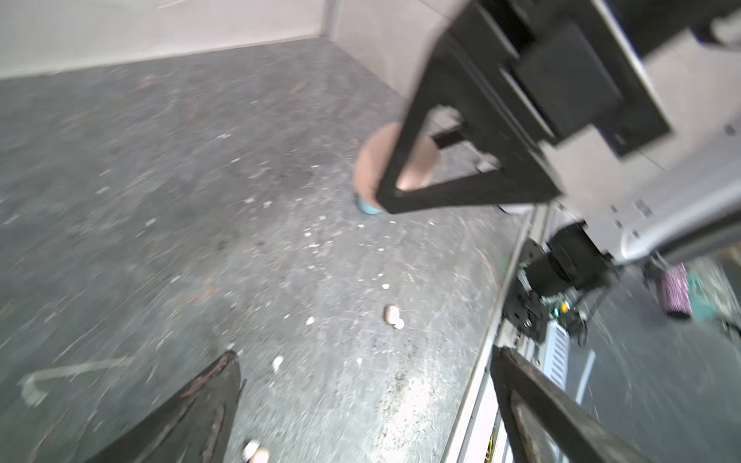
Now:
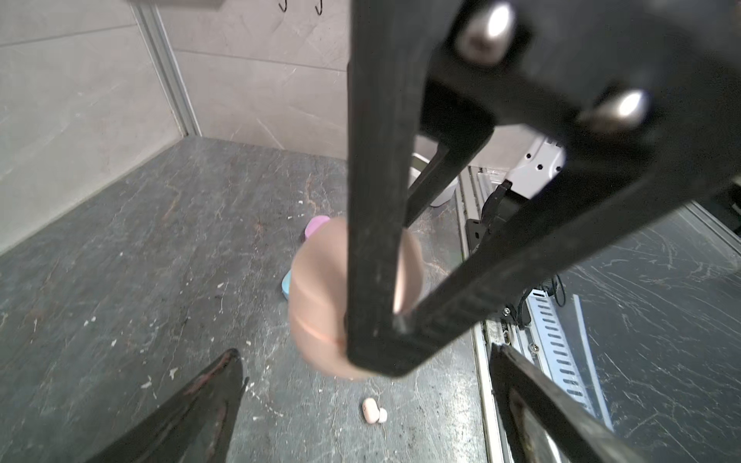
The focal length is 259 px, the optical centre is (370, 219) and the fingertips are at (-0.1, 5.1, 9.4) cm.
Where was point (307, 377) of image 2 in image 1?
[354, 265]
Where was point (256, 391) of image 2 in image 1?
[318, 251]
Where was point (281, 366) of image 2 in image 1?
[339, 246]
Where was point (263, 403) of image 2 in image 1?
[320, 261]
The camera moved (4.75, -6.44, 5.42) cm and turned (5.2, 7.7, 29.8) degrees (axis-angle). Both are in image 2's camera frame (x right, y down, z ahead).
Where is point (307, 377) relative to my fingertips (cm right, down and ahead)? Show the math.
Same point in image 1: (354, 265)
Lens distortion: small, but non-square pixels can throw off triangulation
Estimated depth: about 30.1 cm
Right of the camera: about -7.4 cm
Down from the camera: about 17.2 cm
From the fingertips = (right, down, depth) - fingertips = (-7.4, 17.2, 30.1) - (-0.1, 5.1, 9.4) = (-7.3, 12.1, 20.7) cm
Would the fingertips close on that exact spot? no
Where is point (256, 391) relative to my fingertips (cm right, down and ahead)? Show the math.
Same point in image 1: (318, 251)
Lens distortion: small, but non-square pixels can throw off triangulation
Estimated depth: about 28.7 cm
Right of the camera: about -12.6 cm
Down from the camera: about 18.0 cm
From the fingertips = (right, down, depth) - fingertips = (-12.6, 18.0, 28.7) - (-0.1, 5.1, 9.4) = (-12.5, 12.9, 19.3) cm
Would the fingertips close on that exact spot? no
